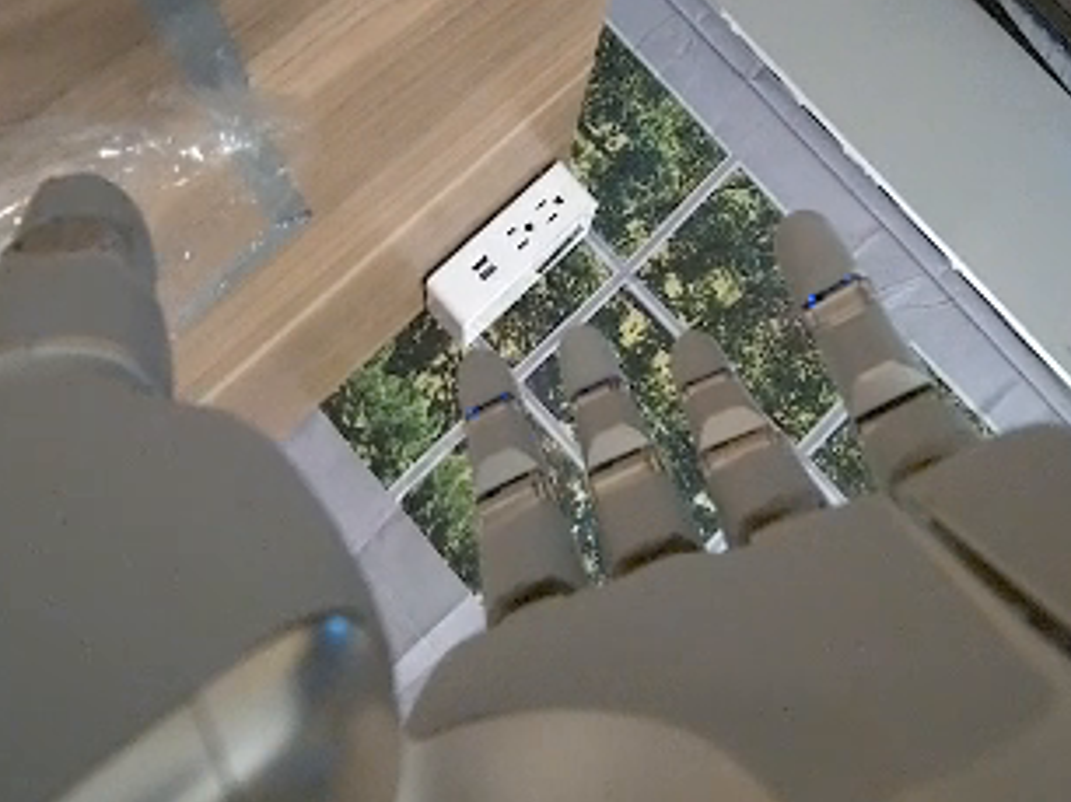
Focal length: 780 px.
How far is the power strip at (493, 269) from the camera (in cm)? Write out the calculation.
Physical size ≈ 14.3 cm
Endpoints: (438, 321), (581, 187)
Size in pixels = sqrt((581 - 438)^2 + (321 - 187)^2) = 196 px
Distance from the camera = focal length * physical size / size in pixels = 780 * 14.3 / 196 = 56.9 cm
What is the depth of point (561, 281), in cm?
65.5
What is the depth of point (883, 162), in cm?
149.1
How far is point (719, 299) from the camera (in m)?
0.652
